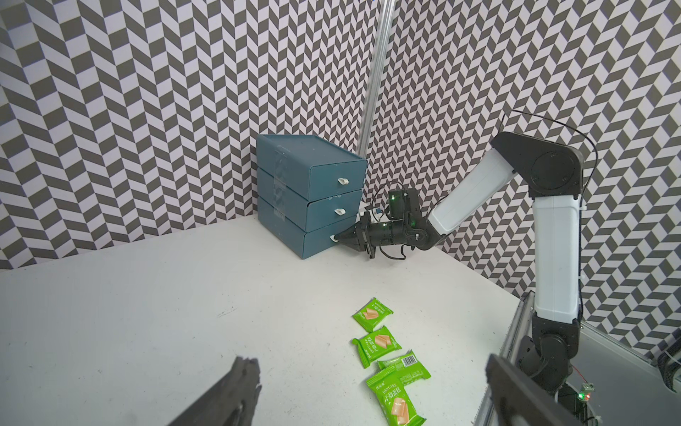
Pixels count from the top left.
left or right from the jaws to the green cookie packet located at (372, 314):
right
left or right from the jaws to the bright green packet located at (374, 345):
right
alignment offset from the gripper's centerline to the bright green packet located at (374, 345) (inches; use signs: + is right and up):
[1.1, -11.2]
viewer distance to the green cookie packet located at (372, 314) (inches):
19.3
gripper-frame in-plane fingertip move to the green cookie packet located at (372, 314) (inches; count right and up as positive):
[1.1, -11.1]
